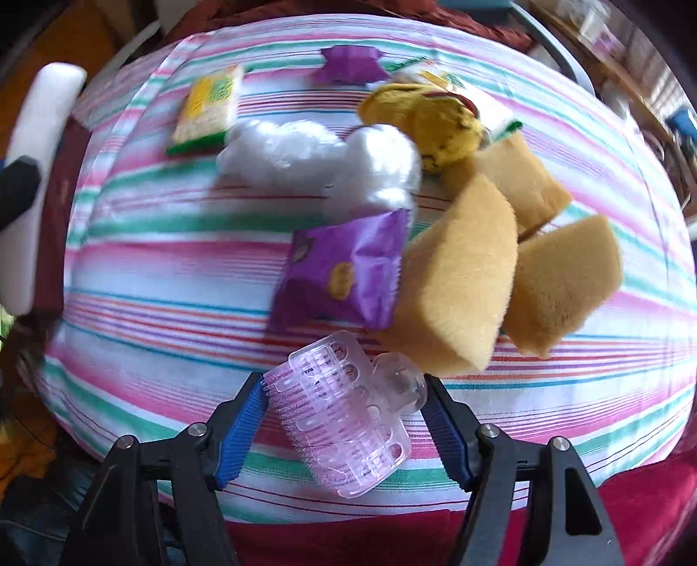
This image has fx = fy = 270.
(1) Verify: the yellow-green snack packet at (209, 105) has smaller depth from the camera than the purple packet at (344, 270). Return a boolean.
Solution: False
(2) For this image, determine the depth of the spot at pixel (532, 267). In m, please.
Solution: Approx. 0.096 metres
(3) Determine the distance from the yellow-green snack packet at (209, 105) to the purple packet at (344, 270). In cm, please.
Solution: Approx. 17.7 centimetres
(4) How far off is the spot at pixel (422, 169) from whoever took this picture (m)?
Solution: Approx. 0.134 metres
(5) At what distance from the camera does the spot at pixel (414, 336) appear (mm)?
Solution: Approx. 88 millimetres
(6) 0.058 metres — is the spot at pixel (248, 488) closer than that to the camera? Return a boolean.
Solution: False
